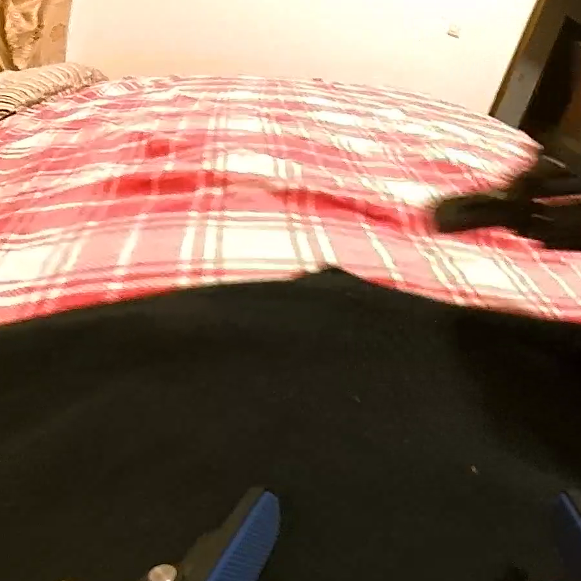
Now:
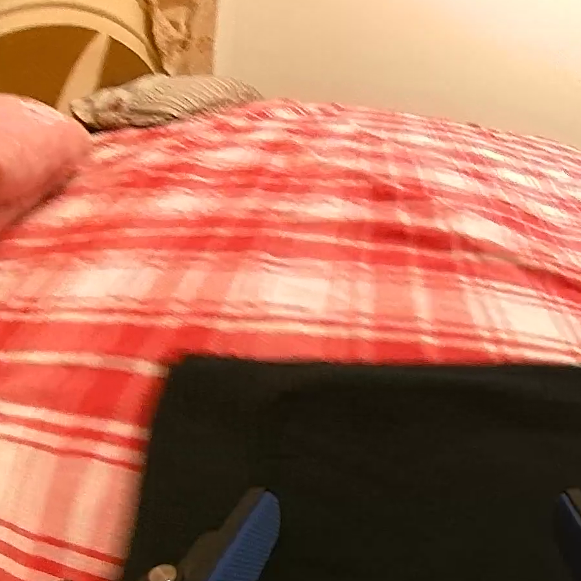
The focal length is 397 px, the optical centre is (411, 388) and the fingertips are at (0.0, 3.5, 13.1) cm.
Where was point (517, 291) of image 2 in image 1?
[259, 217]
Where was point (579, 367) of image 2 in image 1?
[283, 281]
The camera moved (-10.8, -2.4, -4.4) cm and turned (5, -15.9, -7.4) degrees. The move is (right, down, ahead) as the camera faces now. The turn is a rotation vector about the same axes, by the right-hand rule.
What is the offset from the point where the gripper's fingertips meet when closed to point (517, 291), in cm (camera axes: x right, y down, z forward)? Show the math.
Match in image 1: (259, 217)
Lens distortion: too large to triangulate
Estimated depth ≈ 31.4 cm
Right of the camera ≈ 8.8 cm
Down from the camera ≈ -8.0 cm
Offset = (right, down, depth) − fingertips = (8.8, -8.0, 31.4) − (0.0, 3.5, 13.1) = (8.8, -11.5, 18.3) cm
Would closing now pinch that exact spot? no
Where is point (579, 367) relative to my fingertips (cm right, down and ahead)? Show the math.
Match in image 1: (283, 281)
Lens distortion: too large to triangulate
Estimated depth ≈ 22.8 cm
Right of the camera ≈ 10.3 cm
Down from the camera ≈ -1.3 cm
Offset = (right, down, depth) − fingertips = (10.3, -1.3, 22.8) − (0.0, 3.5, 13.1) = (10.3, -4.8, 9.7) cm
Would closing now pinch that exact spot? no
